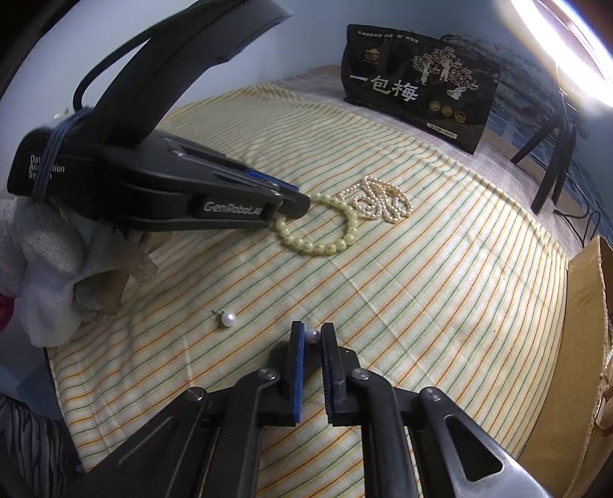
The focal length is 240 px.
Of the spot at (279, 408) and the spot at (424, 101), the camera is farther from the spot at (424, 101).
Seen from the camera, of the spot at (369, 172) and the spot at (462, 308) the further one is the spot at (369, 172).
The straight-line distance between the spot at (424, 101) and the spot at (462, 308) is twelve inches.
